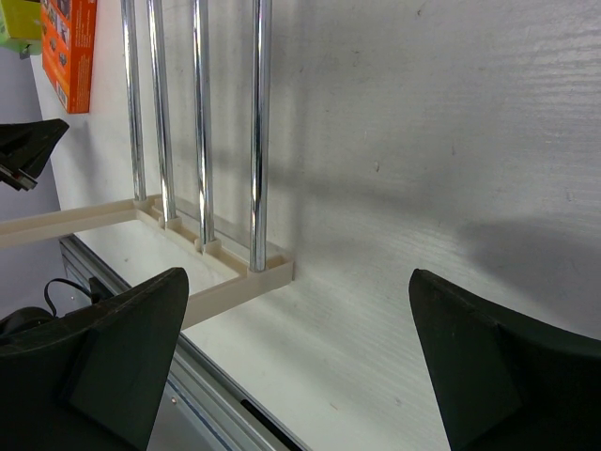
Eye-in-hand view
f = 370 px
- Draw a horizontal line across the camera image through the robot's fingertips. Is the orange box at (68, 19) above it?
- yes
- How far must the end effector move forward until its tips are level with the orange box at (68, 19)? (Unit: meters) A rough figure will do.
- 0.32 m
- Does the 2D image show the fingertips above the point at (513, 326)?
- yes
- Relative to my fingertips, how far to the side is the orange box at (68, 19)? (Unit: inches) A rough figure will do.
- left by 9 in
